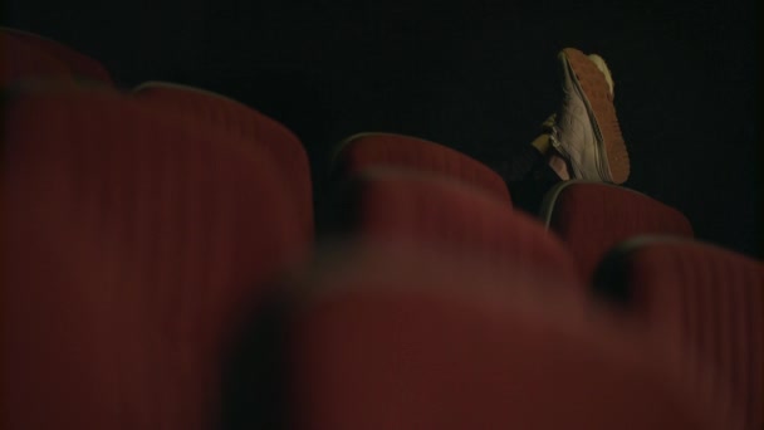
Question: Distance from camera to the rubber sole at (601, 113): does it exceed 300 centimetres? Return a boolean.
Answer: false

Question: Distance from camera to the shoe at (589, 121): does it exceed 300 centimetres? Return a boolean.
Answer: false

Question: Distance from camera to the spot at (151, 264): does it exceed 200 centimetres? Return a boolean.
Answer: false

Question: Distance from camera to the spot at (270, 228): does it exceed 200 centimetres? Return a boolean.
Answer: false

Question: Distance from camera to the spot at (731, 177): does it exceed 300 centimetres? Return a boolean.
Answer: false

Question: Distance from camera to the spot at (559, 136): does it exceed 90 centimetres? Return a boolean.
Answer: true

